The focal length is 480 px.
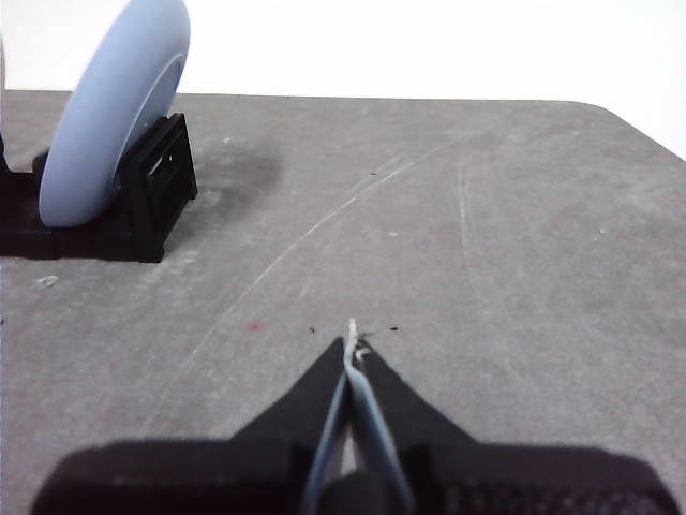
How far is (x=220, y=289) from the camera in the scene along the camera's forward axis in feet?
1.112

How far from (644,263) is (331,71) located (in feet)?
1.685

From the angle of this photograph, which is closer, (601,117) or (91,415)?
(91,415)

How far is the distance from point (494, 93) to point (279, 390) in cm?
63.4

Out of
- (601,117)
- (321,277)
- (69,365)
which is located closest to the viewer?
(69,365)

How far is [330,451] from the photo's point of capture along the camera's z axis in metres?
0.096

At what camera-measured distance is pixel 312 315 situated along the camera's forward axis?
12.52 inches

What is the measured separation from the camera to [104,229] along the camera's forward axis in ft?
1.162

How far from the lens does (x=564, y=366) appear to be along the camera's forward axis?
287mm

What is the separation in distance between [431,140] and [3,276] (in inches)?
18.09

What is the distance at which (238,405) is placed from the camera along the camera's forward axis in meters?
0.256

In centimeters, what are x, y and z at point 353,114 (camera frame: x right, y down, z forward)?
(0.2, -19.9, 67.9)

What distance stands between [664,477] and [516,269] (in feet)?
0.560

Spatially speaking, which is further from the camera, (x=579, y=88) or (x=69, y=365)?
(x=579, y=88)

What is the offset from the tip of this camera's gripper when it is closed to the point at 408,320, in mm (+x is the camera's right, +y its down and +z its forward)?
(38, 17, 184)

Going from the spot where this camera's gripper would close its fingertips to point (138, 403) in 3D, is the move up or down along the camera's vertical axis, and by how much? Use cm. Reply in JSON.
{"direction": "down", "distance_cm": 5.2}

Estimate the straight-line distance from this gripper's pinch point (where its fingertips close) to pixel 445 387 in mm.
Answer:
155

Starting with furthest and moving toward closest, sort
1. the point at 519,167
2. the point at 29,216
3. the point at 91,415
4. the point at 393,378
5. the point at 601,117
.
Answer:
1. the point at 601,117
2. the point at 519,167
3. the point at 29,216
4. the point at 91,415
5. the point at 393,378

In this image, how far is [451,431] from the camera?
8.3 centimetres

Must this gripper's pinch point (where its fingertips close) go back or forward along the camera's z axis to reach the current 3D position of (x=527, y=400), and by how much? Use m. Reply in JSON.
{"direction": "forward", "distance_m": 0.132}

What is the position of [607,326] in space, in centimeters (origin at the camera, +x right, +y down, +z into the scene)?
(16.8, 4.7, 31.8)

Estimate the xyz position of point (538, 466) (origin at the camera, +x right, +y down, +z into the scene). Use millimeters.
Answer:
(21, 24, 55)

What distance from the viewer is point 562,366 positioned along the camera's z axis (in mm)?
287

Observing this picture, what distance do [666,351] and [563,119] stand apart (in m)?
0.473

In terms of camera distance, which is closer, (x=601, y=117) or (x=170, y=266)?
(x=170, y=266)

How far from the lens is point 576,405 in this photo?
0.868 feet

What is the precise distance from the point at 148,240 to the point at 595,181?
0.439 m
